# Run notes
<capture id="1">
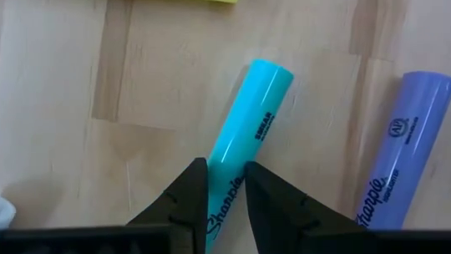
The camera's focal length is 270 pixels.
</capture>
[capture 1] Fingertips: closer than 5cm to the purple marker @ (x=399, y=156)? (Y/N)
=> N.
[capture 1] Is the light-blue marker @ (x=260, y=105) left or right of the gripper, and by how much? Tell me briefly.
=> 0.9cm to the right.
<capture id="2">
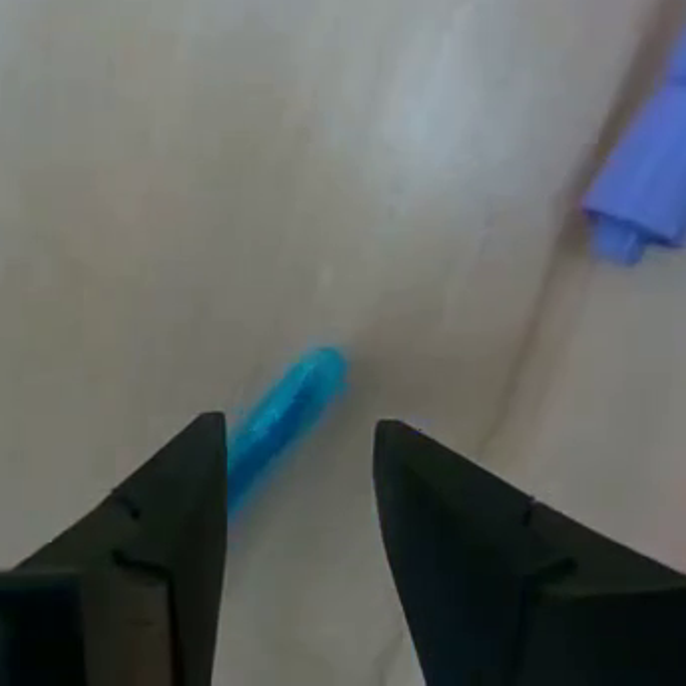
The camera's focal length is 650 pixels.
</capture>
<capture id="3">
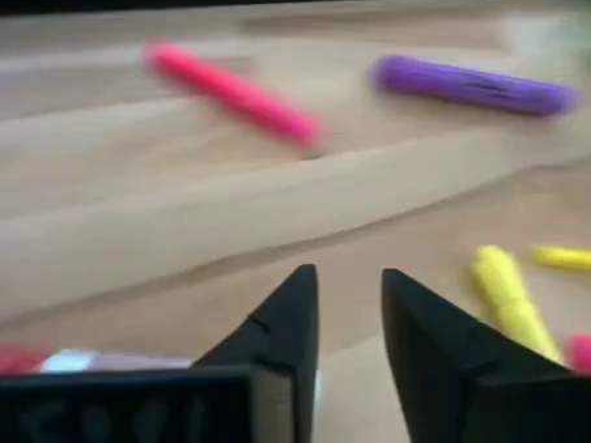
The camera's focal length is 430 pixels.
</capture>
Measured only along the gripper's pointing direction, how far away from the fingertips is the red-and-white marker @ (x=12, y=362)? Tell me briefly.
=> Roughly 1.9cm.
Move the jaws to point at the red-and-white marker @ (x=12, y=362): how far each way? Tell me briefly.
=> Adjust 11.3cm to the left and 4.1cm down.
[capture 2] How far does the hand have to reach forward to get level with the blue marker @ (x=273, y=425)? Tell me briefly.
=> Roughly 1.5cm.
